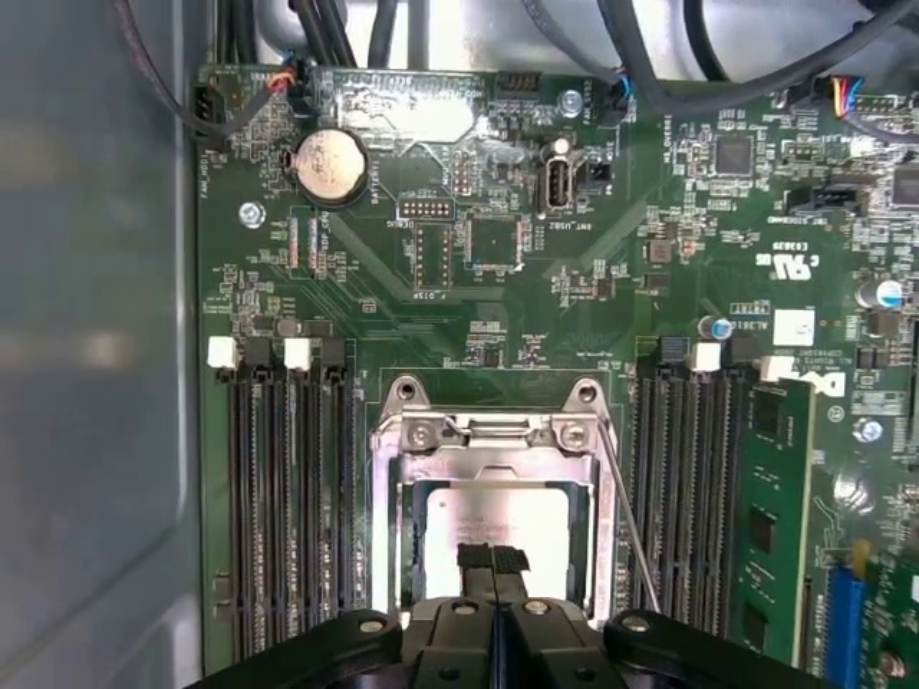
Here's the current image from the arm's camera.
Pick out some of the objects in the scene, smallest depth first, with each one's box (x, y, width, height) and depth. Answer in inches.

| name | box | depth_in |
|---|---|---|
| black cable | [597, 0, 322, 116] | 5.0 |
| black cable | [112, 0, 161, 139] | 5.1 |
| black cable | [521, 0, 99, 83] | 5.4 |
| black cable | [841, 112, 78, 33] | 6.4 |
| black memory slot | [227, 379, 23, 284] | 6.7 |
| cylindrical capacitor | [698, 316, 36, 26] | 6.8 |
| black memory slot | [300, 366, 23, 263] | 6.9 |
| cylindrical capacitor | [856, 278, 47, 31] | 6.9 |
| black cable | [682, 0, 47, 82] | 6.9 |
| black memory slot | [689, 380, 30, 249] | 7.0 |
| black cable | [314, 0, 44, 67] | 7.0 |
| black memory slot | [629, 379, 26, 228] | 7.0 |
| black memory slot | [673, 380, 31, 243] | 7.0 |
| green motherboard | [197, 69, 722, 610] | 7.0 |
| blue slot connector | [824, 567, 40, 122] | 7.1 |
| black cable | [368, 0, 30, 69] | 7.1 |

